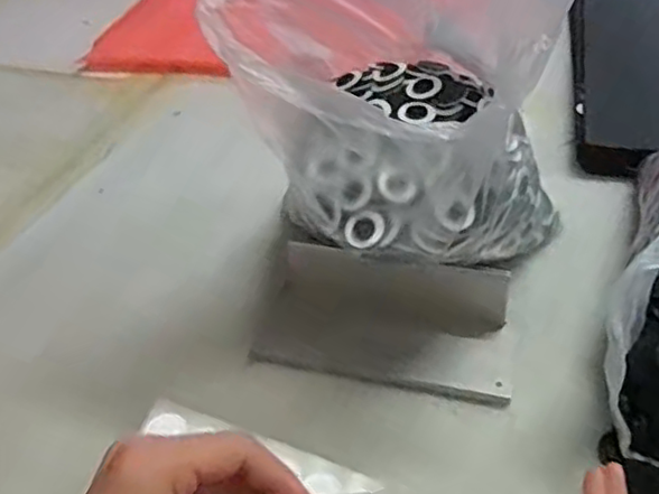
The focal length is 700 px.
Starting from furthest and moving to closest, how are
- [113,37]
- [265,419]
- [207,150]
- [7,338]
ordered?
1. [113,37]
2. [207,150]
3. [7,338]
4. [265,419]

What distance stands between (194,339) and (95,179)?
0.25m

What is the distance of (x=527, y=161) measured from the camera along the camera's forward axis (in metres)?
0.51

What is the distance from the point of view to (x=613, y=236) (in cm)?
62.1

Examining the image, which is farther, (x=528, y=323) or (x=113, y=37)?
(x=113, y=37)

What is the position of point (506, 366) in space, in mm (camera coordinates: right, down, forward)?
(131, 88, 519)

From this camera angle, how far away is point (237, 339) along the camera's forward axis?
57.5 cm

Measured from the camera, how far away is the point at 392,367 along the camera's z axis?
540mm

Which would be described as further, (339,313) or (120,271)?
(120,271)

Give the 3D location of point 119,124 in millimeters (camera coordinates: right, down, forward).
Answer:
(-240, -143, 830)

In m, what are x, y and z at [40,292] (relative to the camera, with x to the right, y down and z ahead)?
(-0.241, 0.037, 0.629)

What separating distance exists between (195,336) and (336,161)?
7.61 inches

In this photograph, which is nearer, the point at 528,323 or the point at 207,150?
the point at 528,323

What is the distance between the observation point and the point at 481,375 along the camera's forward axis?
518mm

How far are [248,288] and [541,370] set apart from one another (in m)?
0.25

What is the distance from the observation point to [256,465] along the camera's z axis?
320 mm

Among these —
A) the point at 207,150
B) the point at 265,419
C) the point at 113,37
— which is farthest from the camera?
the point at 113,37

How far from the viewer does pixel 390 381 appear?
21.08 inches

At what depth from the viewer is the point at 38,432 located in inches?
21.01

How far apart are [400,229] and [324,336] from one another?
132mm

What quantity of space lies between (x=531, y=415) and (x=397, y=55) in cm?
30.6

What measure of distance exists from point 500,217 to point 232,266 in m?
0.25

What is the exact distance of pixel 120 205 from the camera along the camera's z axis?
2.308ft
